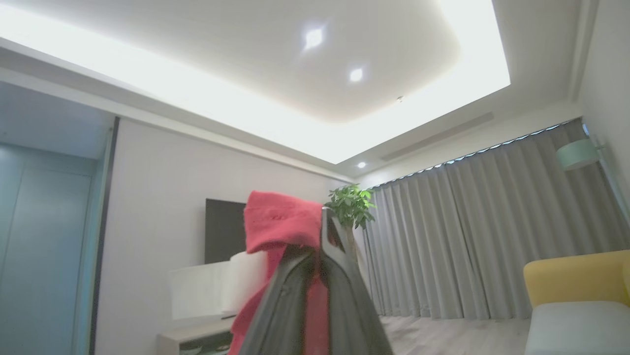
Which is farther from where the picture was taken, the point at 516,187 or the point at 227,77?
the point at 516,187

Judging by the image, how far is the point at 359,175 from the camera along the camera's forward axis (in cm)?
440.4

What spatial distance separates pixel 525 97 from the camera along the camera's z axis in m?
2.56

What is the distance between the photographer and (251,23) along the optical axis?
1700 millimetres

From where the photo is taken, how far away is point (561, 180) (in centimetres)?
258.0

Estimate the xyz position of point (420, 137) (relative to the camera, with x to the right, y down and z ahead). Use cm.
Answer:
(140.8, -80.0, 325.8)

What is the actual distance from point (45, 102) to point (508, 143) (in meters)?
4.66

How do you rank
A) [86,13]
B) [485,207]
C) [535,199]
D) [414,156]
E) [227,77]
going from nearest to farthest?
[86,13] < [227,77] < [535,199] < [485,207] < [414,156]

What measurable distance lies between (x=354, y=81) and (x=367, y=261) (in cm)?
283.3

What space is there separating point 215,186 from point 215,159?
295 millimetres

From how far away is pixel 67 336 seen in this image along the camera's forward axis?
2.13 meters

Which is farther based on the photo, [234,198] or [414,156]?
[414,156]

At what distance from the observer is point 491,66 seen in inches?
87.65

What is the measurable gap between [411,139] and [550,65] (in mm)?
1500

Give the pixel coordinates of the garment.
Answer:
(278, 222)

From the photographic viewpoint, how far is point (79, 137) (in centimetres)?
224.4

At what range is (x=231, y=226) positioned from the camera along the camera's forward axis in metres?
2.33

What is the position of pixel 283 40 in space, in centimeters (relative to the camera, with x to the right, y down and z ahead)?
(-24.6, -121.0, 186.0)
